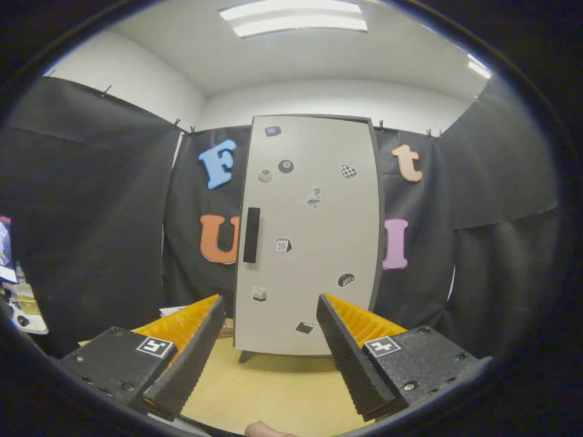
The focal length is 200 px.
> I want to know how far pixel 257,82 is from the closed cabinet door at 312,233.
252 centimetres
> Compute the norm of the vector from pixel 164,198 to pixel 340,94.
204 centimetres
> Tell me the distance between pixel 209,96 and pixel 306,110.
151 centimetres
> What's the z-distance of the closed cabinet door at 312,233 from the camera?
42 centimetres
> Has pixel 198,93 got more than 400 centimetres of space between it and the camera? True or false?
false
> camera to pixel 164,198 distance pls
105 centimetres
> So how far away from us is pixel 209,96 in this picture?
202 centimetres
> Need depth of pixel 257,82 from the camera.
187 centimetres
